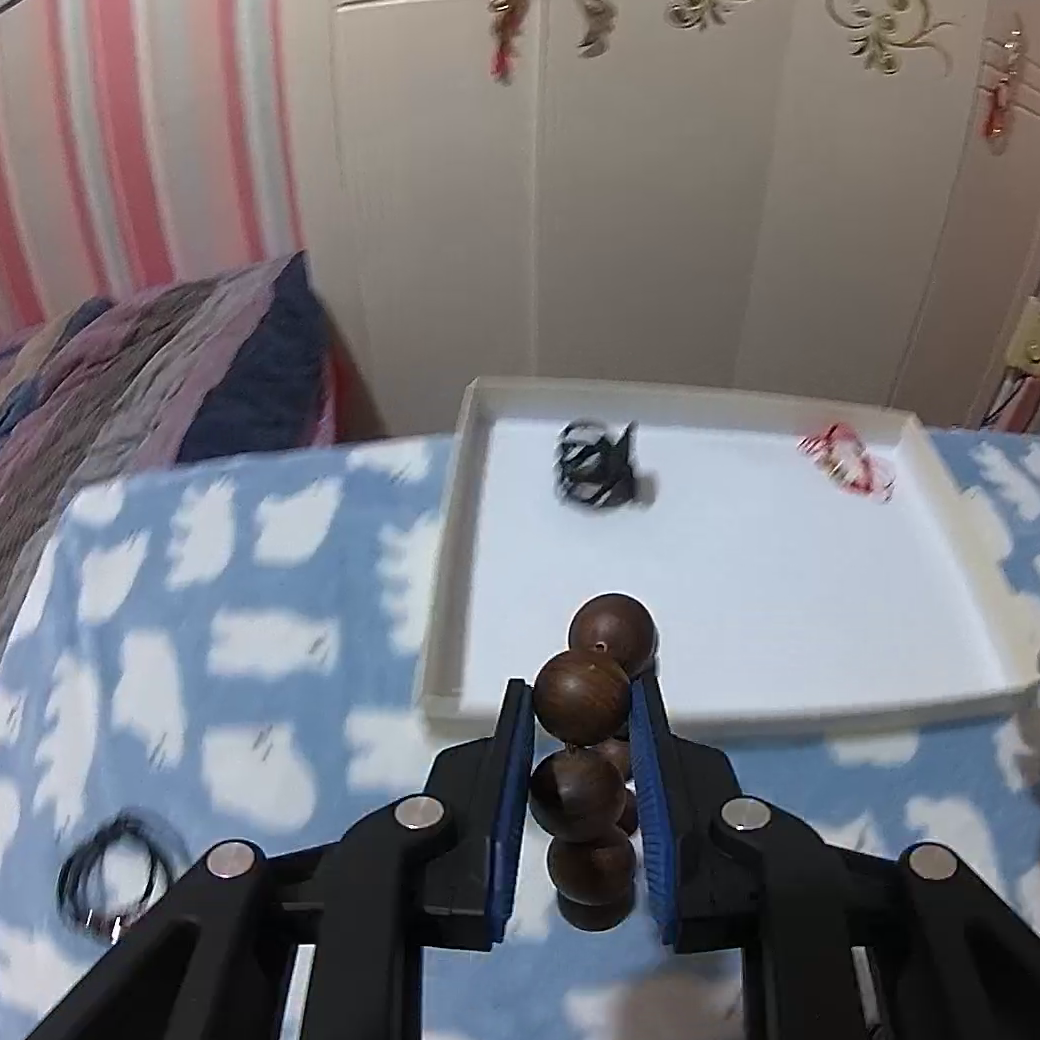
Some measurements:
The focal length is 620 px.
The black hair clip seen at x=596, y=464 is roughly 4.6 cm across.
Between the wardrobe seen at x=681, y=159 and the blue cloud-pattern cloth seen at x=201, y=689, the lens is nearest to the blue cloud-pattern cloth.
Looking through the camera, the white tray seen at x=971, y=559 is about 35.2 cm away.
